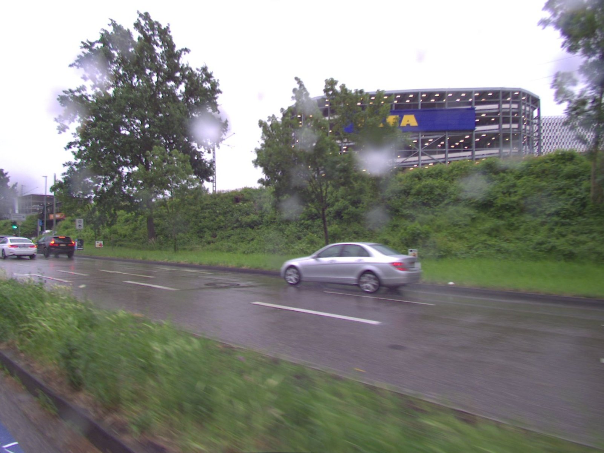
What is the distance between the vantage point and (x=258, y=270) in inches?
675

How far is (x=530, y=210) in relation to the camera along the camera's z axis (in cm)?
2064

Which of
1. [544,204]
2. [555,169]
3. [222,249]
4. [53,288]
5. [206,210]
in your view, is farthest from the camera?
[206,210]

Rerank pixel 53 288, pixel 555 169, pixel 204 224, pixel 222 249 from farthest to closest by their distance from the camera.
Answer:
1. pixel 204 224
2. pixel 222 249
3. pixel 555 169
4. pixel 53 288

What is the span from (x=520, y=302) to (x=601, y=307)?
5.58 feet

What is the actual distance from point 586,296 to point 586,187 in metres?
12.7

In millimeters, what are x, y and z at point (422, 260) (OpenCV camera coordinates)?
(3088, 852, 9941)

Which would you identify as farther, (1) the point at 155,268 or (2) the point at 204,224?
(2) the point at 204,224

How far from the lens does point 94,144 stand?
31.8m

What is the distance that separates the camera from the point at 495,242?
56.1 ft

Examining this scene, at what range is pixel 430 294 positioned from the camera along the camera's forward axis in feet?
32.0

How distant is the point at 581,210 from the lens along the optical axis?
63.5ft

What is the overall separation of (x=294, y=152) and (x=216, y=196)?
26.4 metres

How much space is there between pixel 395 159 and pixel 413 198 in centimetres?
298

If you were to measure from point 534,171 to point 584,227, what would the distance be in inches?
263

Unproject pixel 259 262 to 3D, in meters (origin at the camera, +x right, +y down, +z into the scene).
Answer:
(-2.39, 1.99, 21.02)

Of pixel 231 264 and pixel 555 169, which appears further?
pixel 555 169

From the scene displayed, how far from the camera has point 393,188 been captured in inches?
1118

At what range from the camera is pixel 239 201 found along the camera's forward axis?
1479 inches

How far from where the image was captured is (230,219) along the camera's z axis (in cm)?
3581

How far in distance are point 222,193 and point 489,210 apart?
29944 millimetres

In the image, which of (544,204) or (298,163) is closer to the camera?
(298,163)

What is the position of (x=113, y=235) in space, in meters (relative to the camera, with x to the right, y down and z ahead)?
(-22.32, 1.06, 43.21)
